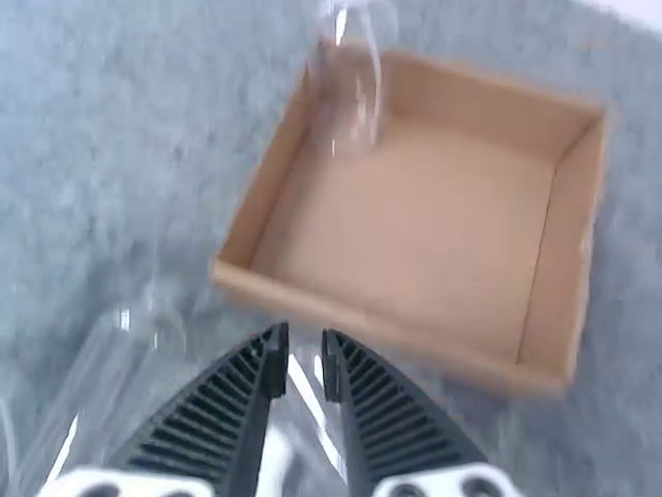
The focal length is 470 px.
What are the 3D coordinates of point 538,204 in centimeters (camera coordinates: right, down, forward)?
(11.7, -2.6, 27.7)

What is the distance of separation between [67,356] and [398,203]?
195 mm

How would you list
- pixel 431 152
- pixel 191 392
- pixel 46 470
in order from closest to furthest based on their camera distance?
pixel 191 392
pixel 46 470
pixel 431 152

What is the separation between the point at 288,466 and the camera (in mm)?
224

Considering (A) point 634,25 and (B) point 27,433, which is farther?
(A) point 634,25

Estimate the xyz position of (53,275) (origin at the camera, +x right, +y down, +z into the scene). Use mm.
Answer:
(-157, 15, 256)

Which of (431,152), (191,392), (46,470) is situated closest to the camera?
(191,392)

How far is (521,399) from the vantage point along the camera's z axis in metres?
0.239

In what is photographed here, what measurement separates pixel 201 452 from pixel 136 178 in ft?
0.760

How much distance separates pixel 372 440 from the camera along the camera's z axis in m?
0.089

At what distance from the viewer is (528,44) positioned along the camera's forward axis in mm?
327

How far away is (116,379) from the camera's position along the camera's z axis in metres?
0.236

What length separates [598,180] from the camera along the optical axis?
0.742 ft

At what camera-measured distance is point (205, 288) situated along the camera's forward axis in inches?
10.05

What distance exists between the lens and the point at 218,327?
24.7 cm

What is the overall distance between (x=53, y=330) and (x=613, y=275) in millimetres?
306

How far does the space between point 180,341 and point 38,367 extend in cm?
7.1

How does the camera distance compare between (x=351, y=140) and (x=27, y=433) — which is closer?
(x=27, y=433)

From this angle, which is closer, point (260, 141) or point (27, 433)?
point (27, 433)

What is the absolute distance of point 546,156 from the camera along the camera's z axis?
0.284 meters

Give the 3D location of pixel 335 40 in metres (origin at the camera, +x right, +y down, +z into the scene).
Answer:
(-0.003, -0.110, 0.247)

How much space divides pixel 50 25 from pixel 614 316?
0.408m

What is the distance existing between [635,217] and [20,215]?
36.1 cm
